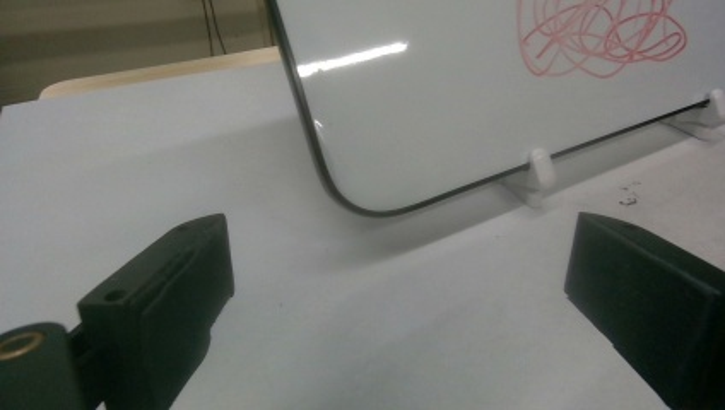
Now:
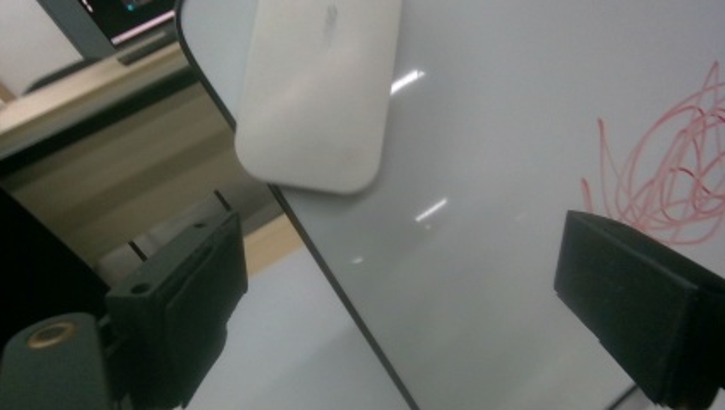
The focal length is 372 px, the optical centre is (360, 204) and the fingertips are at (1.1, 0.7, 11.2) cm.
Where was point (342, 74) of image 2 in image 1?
out of view
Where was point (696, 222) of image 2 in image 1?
[604, 60]
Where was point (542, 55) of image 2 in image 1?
out of view
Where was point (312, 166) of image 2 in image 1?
out of view
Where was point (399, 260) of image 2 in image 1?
out of view
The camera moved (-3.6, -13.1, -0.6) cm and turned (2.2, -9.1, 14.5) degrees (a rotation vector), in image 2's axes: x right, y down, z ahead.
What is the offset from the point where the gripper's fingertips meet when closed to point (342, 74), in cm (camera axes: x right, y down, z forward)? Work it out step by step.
In image 1: out of view, so can't triangulate
Estimated depth ≈ 18.7 cm
Right of the camera = (x - centre x) * depth / focal length = (342 - 360) * 18.7 / 372 = -0.9 cm
Down from the camera = (y - centre y) * depth / focal length = (74 - 204) * 18.7 / 372 = -6.5 cm
Offset = (right, down, depth) - fingertips = (-0.9, -6.5, 18.7) - (1.1, 0.7, 11.2) = (-2.0, -7.2, 7.5) cm
Would the fingertips close on that exact spot? no
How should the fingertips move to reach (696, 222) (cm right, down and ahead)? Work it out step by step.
In image 1: (604, 60)
Lens distortion: small
Corrected for the turn = (604, 60) rotated by (-2.2, 9.1, -14.5) degrees = (643, -10)
Parallax in y = -10 - 222 = -232 px
Pixels from centre = -10 - 204 = -214 px
Depth = (focal length * move down - pixels from centre * move ahead) / parallax = (372 * (-13.1) - (-214) * (-0.6)) / (-232) = (-4873.2 - 128.4) / (-232) = -5001.6 / (-232) = 21.6 cm
Right of the camera ≈ 19.8 cm
Down from the camera ≈ 1.1 cm
Offset = (right, down, depth) - fingertips = (19.8, 1.1, 21.6) - (1.1, 0.7, 11.2) = (18.7, 0.4, 10.4) cm
Would the fingertips close on that exact spot? no
